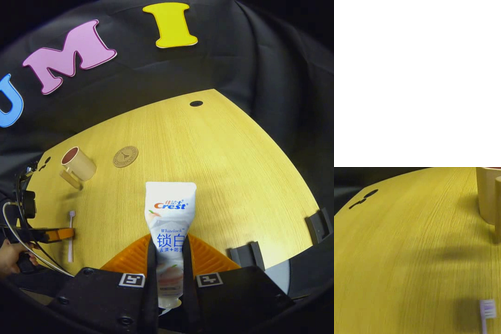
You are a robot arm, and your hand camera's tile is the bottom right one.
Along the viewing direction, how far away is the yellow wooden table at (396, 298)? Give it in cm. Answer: 18.8
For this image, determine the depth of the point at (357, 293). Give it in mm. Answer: 225
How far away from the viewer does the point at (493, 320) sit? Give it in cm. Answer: 12.4
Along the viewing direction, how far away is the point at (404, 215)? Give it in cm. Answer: 30.7
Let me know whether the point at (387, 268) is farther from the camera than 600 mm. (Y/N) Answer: N.
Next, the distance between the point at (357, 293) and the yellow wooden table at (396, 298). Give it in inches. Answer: 3.0
